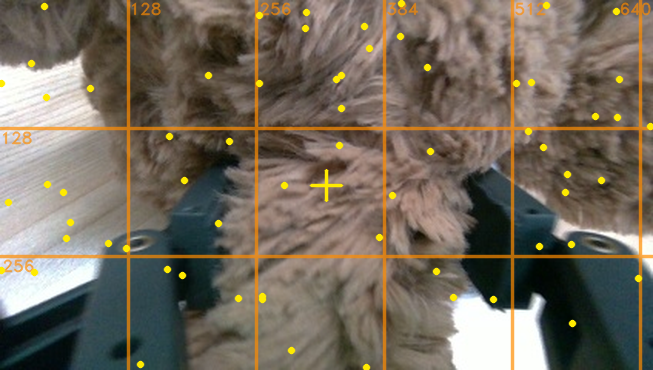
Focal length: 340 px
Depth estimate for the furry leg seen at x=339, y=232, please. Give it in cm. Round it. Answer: Estimated at 8cm.
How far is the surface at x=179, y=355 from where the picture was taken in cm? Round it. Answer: Around 5cm.
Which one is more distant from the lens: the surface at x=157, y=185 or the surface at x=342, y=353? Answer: The surface at x=157, y=185, I'd say.
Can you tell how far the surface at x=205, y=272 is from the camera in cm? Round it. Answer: 8cm from the camera.
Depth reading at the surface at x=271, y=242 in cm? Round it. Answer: I'd estimate 8cm.
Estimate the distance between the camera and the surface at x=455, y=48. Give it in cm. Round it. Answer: Approximately 7cm.
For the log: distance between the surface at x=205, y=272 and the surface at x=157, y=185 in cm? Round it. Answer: 4cm or so.
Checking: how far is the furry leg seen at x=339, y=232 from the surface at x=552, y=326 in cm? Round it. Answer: Just about 5cm.
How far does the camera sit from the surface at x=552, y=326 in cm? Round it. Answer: About 7cm from the camera.
